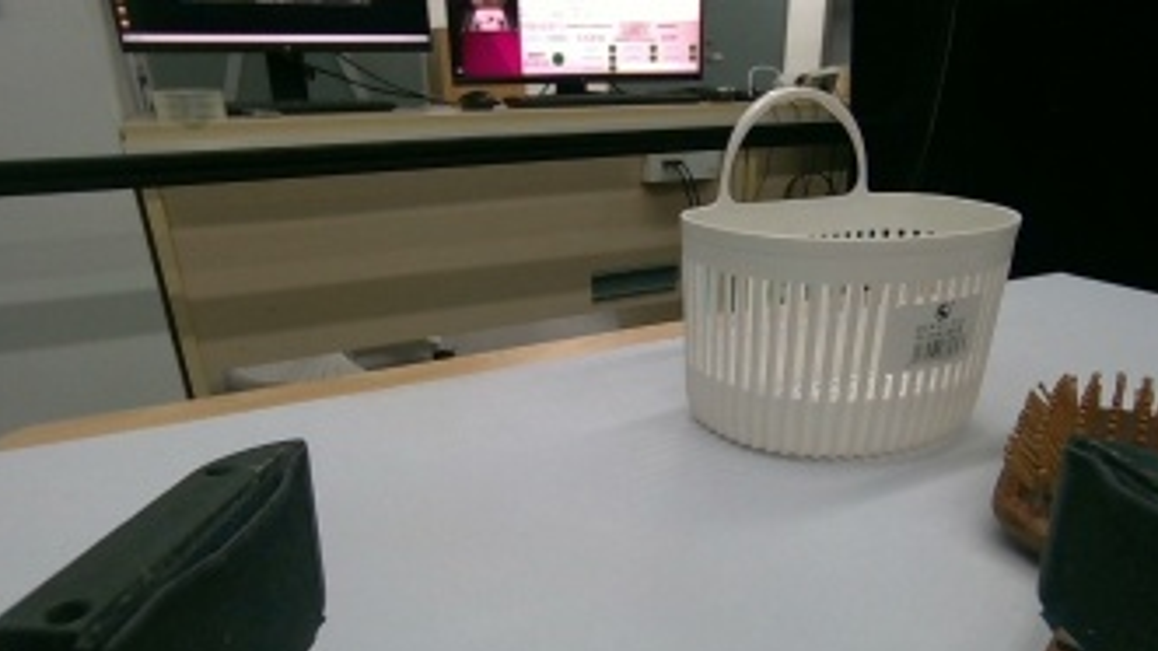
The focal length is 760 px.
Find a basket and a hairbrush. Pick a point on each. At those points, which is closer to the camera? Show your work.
Basket: pixel (848, 323), depth ≈ 31.5 cm
Hairbrush: pixel (1033, 495), depth ≈ 27.2 cm
Comparison: 27.2 < 31.5
Answer: hairbrush
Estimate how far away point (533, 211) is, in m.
1.51
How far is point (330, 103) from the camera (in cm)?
154.4
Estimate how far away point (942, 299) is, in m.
0.32
